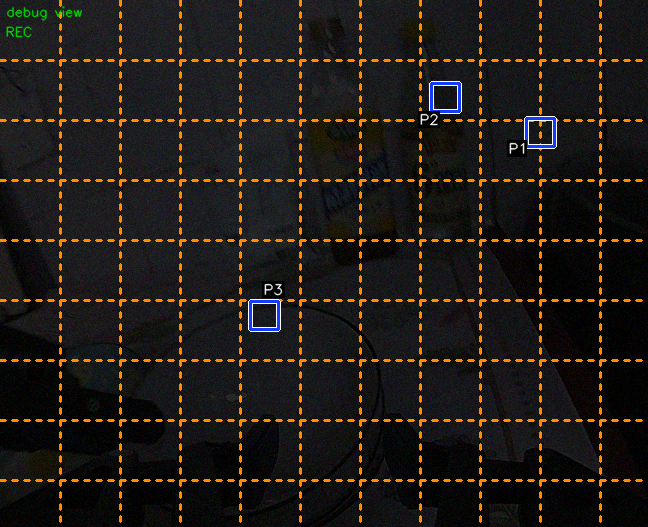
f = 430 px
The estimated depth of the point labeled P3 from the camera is 22.6 cm.
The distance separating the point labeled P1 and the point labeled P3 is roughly 40.9 cm.
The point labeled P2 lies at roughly 40.5 cm from the camera.
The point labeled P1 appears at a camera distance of 45.5 cm.
